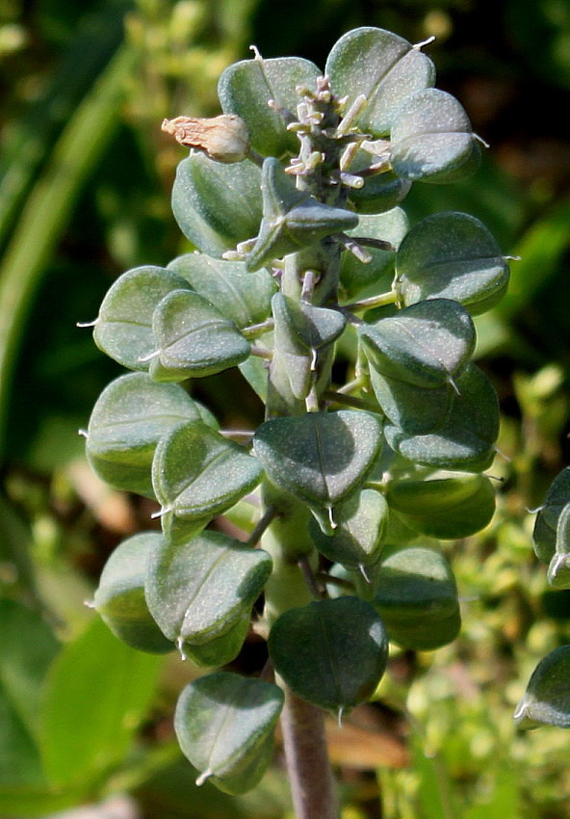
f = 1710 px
The depth at the green seed pod at pixel (130, 595) is 0.126 m.
Side to side, the width of the thick green stem at pixel (297, 549) is about 0.003 m.
